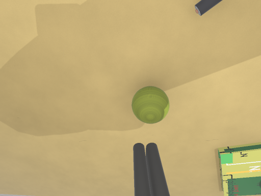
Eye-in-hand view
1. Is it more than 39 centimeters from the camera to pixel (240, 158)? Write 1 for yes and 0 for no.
0
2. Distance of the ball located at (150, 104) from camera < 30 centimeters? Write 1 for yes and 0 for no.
1
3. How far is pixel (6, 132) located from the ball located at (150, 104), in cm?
26.9 centimeters
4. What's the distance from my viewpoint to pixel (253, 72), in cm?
16.2 centimeters
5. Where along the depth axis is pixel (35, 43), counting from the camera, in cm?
16.9 centimeters
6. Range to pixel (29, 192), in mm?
405 millimeters
